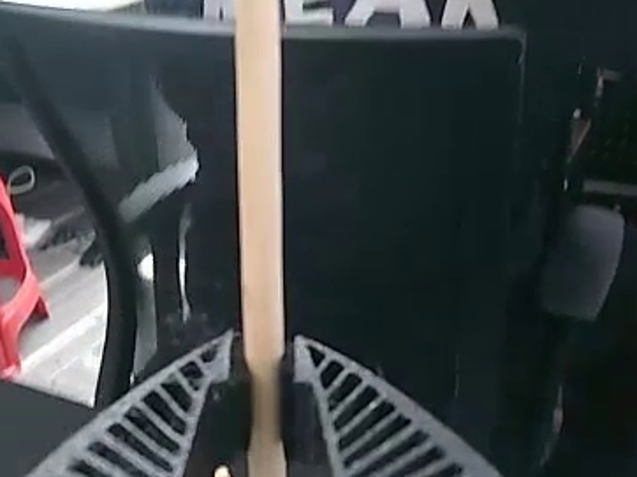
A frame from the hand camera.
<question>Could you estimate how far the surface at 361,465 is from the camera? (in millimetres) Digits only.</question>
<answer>98</answer>
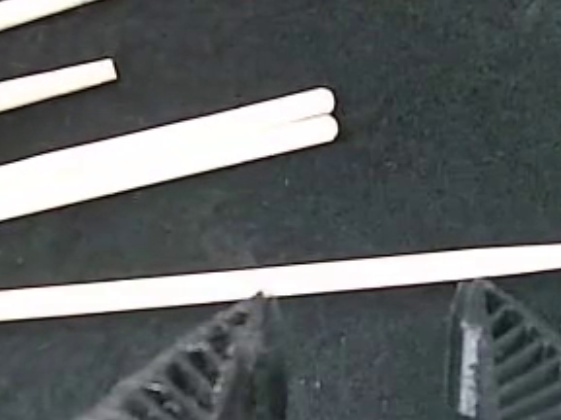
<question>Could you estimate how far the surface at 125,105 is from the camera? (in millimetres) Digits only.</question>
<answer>197</answer>
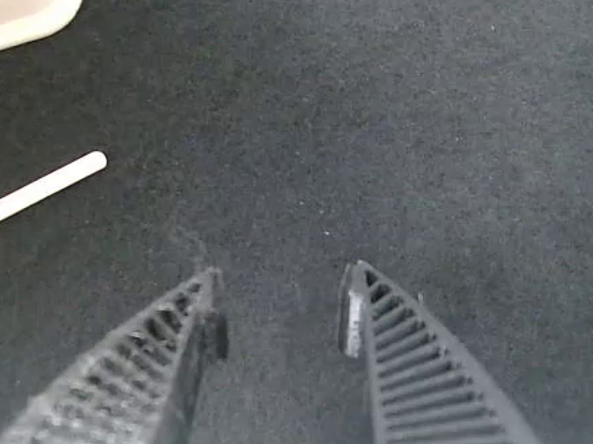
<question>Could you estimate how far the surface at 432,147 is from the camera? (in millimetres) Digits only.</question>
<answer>193</answer>
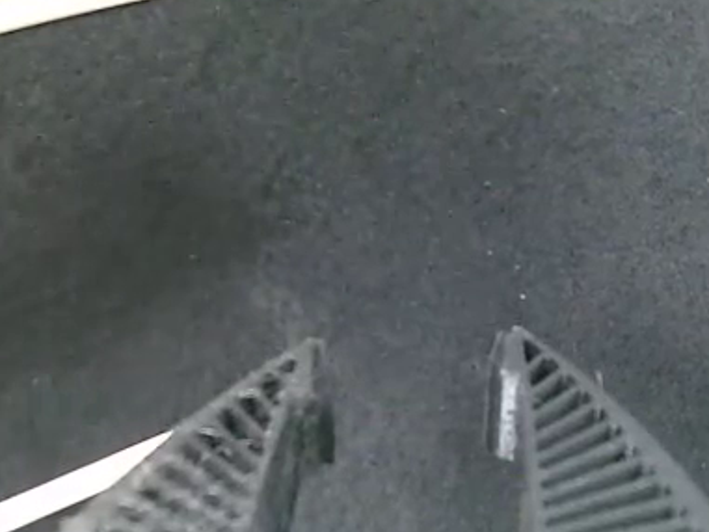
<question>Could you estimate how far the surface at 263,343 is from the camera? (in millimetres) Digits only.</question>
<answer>182</answer>
